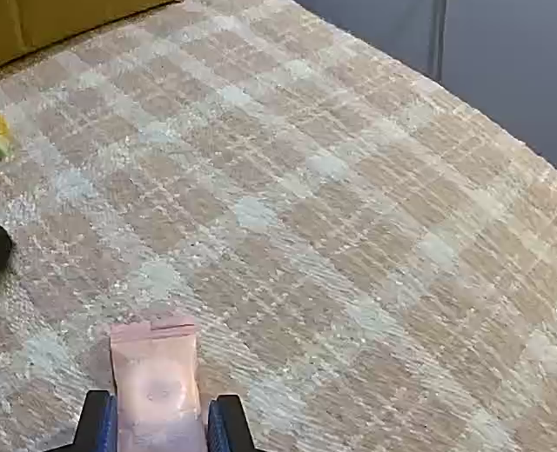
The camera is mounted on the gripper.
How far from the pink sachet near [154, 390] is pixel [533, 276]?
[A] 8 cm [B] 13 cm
B

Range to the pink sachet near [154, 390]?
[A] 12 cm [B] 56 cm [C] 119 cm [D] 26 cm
A

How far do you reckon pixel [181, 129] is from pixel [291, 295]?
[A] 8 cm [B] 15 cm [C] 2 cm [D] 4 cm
A

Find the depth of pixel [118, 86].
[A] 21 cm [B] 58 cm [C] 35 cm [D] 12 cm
A

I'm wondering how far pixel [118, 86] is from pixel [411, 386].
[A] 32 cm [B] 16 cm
B

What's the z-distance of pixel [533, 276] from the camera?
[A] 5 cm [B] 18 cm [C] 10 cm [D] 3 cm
B

